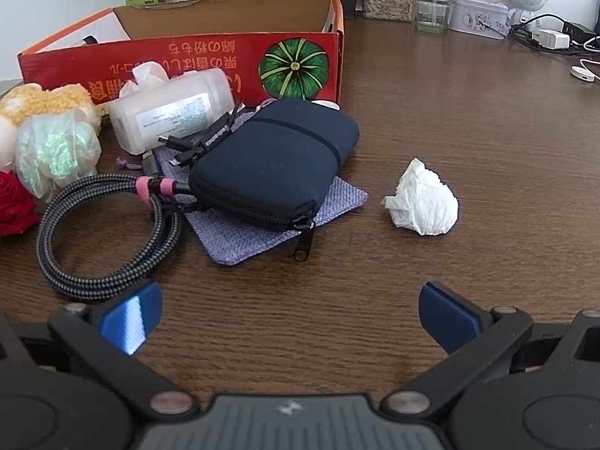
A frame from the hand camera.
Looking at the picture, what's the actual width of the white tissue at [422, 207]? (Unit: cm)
3.9
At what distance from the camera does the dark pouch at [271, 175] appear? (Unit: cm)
20.6
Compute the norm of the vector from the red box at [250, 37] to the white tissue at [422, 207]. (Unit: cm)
19.7
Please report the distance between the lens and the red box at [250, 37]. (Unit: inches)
12.4
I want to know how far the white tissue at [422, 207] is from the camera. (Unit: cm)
21.6
